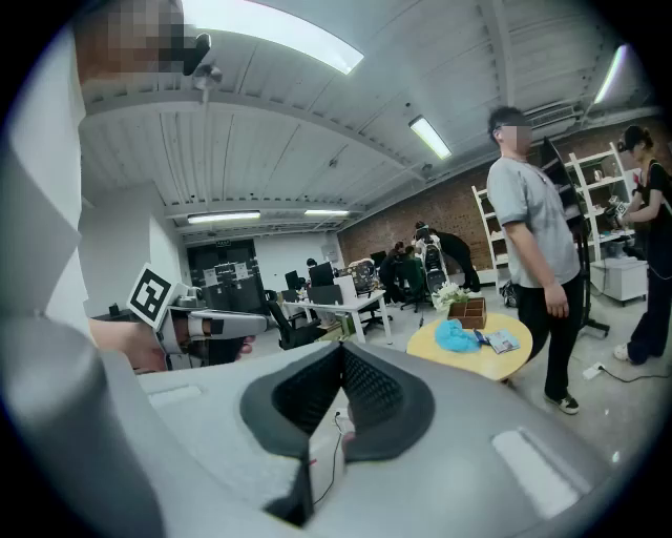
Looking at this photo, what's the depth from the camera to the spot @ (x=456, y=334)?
0.60 m

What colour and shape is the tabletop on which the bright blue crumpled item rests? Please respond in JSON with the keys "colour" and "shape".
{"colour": "yellow", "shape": "round"}

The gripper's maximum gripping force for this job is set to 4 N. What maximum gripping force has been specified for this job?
4 N

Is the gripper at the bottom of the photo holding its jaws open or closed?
The gripper's jaws appear closed, with their tips meeting.

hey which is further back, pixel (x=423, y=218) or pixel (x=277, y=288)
pixel (x=277, y=288)

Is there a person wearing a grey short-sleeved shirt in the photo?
Yes, there is.

